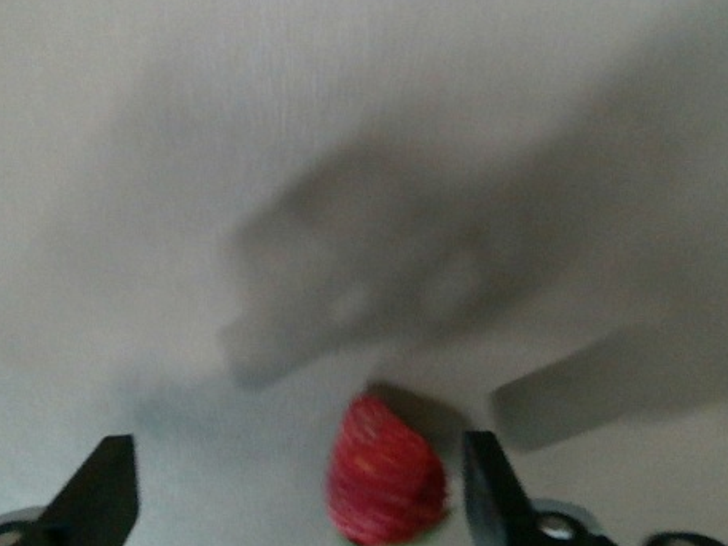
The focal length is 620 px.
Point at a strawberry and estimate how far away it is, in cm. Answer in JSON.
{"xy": [387, 473], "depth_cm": 15.1}
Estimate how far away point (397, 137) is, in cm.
13.8
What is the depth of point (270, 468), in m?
0.20
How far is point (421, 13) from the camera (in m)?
0.12
